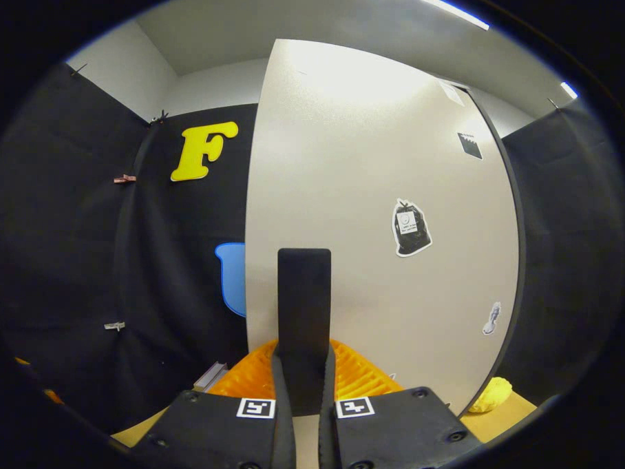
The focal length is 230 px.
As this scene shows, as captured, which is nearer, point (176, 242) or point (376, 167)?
point (376, 167)

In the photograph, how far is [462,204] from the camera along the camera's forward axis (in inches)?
7.34

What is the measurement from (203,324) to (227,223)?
410 millimetres

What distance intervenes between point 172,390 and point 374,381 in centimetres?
101.3

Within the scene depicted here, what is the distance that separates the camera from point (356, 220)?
17.2 cm

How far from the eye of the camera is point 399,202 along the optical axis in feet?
0.592

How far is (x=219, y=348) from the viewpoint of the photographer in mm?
630

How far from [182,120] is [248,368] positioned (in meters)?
1.078

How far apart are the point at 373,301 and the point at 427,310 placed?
0.183 ft

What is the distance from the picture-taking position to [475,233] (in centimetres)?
18.1

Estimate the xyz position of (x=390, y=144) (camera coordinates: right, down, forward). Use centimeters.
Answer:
(7.7, -10.0, 19.1)

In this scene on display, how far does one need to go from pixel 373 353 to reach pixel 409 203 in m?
0.147

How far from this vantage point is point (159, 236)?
676 mm

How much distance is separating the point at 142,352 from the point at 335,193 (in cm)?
100.2

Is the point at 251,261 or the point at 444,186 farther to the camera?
the point at 444,186

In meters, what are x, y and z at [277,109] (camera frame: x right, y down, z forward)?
(-0.032, -0.137, 0.179)

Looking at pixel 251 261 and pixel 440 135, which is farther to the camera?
pixel 440 135

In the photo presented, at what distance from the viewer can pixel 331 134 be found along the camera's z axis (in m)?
0.181

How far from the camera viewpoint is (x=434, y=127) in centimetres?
20.5

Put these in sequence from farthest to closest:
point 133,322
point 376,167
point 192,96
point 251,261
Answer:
1. point 192,96
2. point 133,322
3. point 376,167
4. point 251,261

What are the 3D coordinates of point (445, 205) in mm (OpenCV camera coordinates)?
(129, -32, 185)

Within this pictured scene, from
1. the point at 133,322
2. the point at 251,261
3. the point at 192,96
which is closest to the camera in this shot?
the point at 251,261

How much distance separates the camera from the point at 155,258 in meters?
0.660
